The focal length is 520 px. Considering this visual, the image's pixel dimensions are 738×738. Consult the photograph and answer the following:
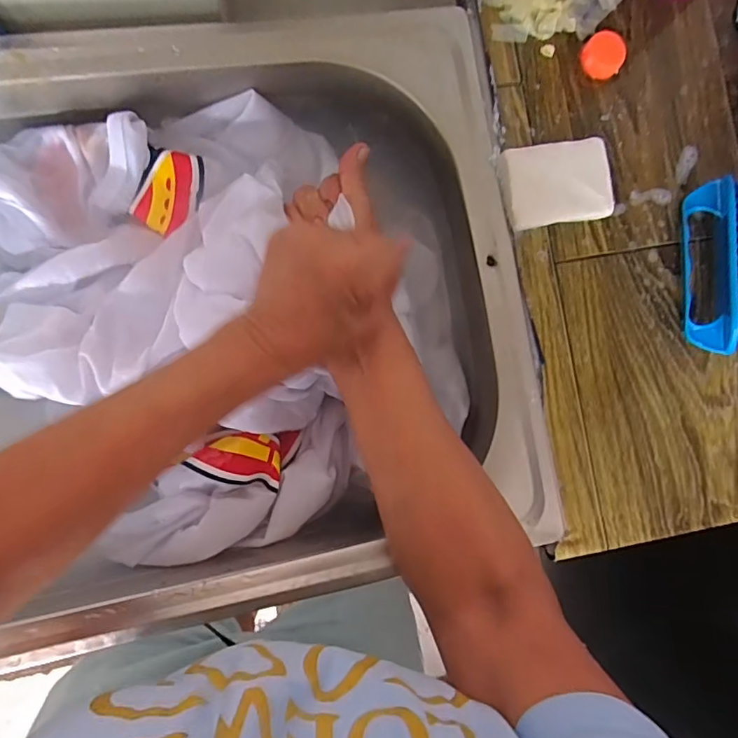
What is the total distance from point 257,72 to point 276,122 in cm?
3.7

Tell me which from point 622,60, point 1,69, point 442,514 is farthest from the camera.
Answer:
point 622,60

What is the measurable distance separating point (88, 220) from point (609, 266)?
0.403m

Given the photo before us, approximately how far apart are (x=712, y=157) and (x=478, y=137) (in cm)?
19.3

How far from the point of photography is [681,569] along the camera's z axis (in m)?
0.741

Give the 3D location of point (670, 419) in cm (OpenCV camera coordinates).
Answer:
(23.2, 3.8, 40.0)

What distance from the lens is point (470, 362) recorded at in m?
0.418

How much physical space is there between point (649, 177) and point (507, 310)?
161 mm

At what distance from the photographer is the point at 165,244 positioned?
39.5 centimetres

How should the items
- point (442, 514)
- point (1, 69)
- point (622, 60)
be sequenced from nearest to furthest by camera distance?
point (442, 514) < point (1, 69) < point (622, 60)

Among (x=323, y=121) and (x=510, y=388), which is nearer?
(x=510, y=388)

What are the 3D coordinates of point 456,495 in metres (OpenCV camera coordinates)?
(0.053, 0.077, 0.316)

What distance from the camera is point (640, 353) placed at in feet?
1.313

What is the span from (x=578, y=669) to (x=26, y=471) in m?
0.283

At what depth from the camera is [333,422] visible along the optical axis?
408mm

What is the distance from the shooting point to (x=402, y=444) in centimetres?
32.7

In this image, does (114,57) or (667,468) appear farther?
(667,468)

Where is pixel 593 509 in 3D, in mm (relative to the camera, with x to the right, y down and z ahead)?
(168, 105, 390)

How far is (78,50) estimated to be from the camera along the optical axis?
0.350 metres

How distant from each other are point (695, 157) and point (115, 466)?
18.50 inches

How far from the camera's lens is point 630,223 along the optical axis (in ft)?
1.324

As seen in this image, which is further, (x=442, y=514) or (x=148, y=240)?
(x=148, y=240)

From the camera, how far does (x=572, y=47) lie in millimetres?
403
